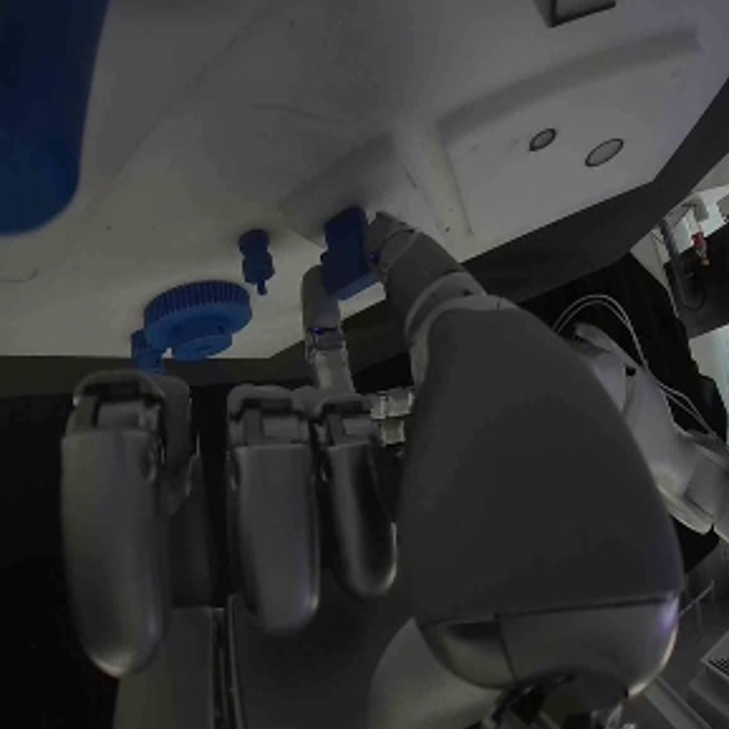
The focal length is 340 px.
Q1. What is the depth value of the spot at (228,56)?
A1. Roughly 0.062 metres.

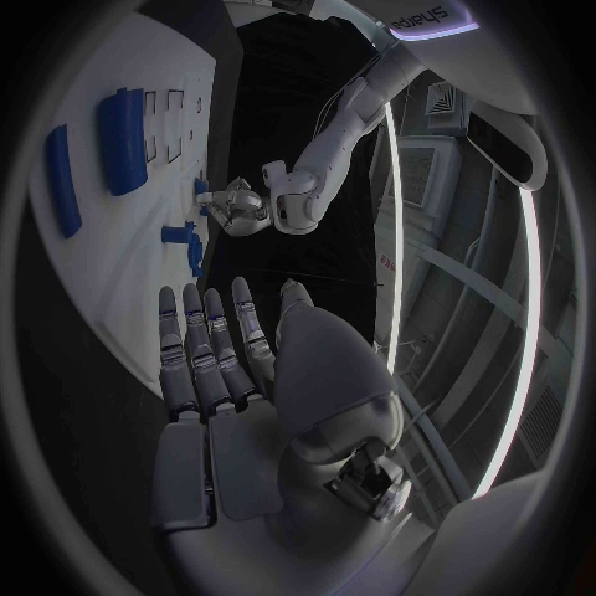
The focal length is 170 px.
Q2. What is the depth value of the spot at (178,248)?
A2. Roughly 0.213 metres.

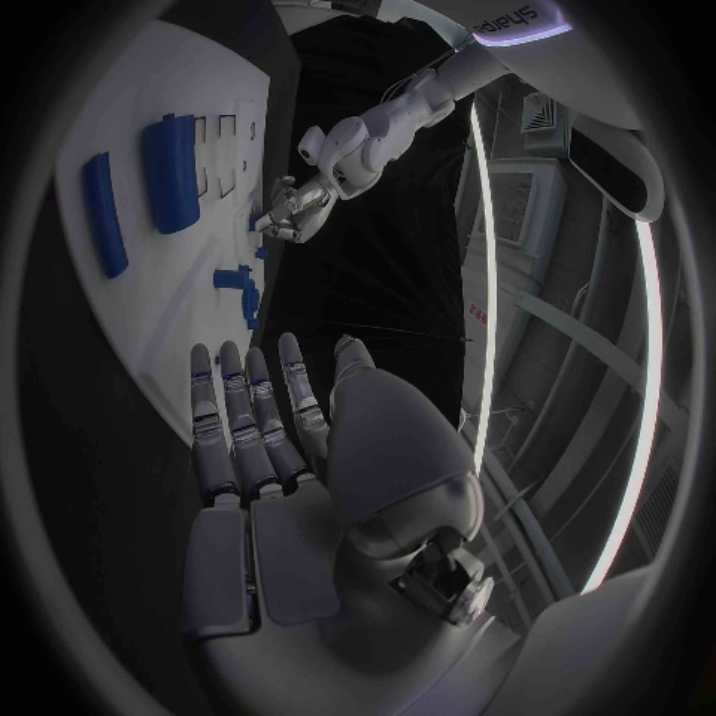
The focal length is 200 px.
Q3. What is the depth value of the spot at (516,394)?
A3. Roughly 2.005 metres.

